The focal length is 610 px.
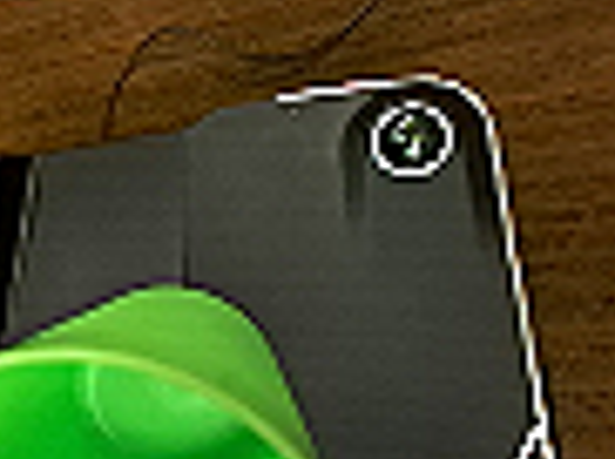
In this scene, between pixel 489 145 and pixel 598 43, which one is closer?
pixel 489 145

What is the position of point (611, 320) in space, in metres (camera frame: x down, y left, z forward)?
(0.092, -0.300, 0.672)

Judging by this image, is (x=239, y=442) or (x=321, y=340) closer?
(x=239, y=442)

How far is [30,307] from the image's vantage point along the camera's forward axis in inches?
21.12

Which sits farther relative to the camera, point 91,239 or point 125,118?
point 125,118

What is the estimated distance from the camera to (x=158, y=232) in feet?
1.72

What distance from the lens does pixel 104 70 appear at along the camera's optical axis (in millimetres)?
819

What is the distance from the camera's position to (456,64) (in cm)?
73.8

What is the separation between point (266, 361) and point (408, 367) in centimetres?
28.1

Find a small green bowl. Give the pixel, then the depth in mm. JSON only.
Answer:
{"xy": [84, 455], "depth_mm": 171}

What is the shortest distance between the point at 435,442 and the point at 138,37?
65.4cm

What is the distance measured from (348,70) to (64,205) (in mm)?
383

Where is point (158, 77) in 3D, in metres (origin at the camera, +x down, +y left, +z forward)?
(-0.205, 0.200, 0.803)

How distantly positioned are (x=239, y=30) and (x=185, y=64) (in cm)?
8.3

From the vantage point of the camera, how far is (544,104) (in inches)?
28.23

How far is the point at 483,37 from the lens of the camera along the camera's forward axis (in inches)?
29.06

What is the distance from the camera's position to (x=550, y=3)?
73.3 centimetres

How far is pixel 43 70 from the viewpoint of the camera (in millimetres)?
837
